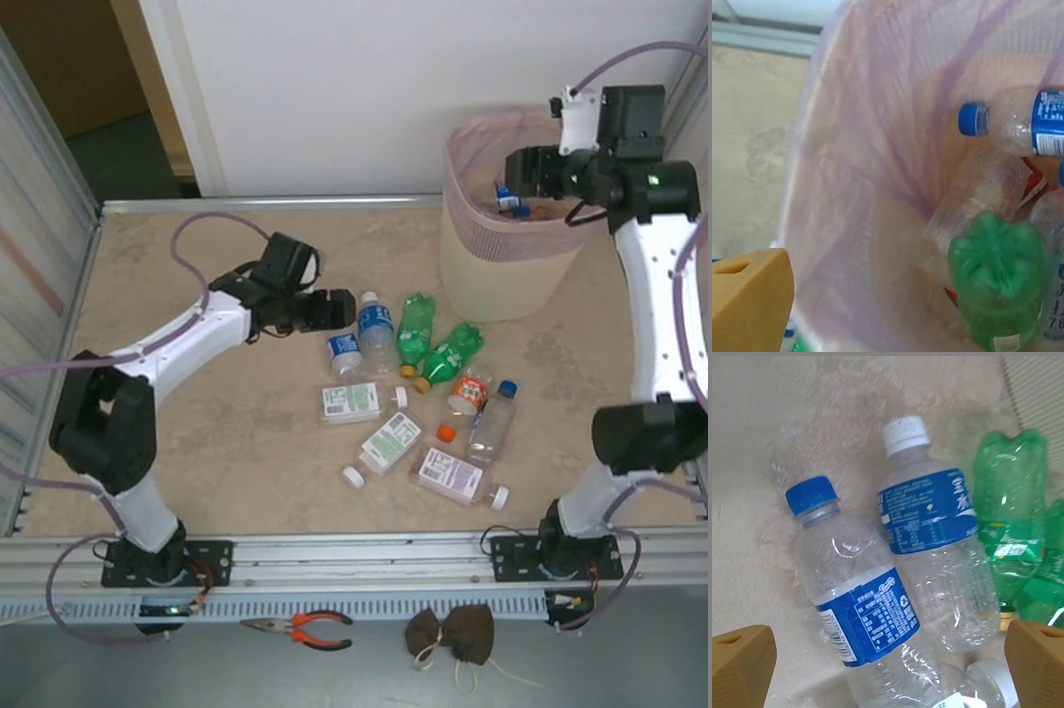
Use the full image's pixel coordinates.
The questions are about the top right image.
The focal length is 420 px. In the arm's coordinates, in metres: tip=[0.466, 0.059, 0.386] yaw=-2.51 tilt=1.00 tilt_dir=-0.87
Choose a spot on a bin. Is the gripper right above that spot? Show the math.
Bin: at (867, 56)
Where the gripper would land: (974, 328)
Error right in the picture: about -0.057 m
Error up in the picture: about 0.144 m
Picture right, in the arm's axes = (cos(yaw), sin(yaw)) = (cos(-2.51), sin(-2.51)) = (-0.807, -0.590)
Picture up, in the arm's axes = (-sin(yaw), cos(yaw)) = (0.590, -0.807)
Move = error right * picture right + error up * picture up = -0.057 * (-0.807, -0.590) + 0.144 * (0.590, -0.807) = (0.131, -0.083) m
Goal = tip + move = (0.466, 0.059) + (0.131, -0.083) = (0.597, -0.024) m
Length of the move = sqrt(0.131^2 + (-0.083)^2) = 0.155 m
Lined up (within 0.02 m)? 0.155 >= 0.02, so no
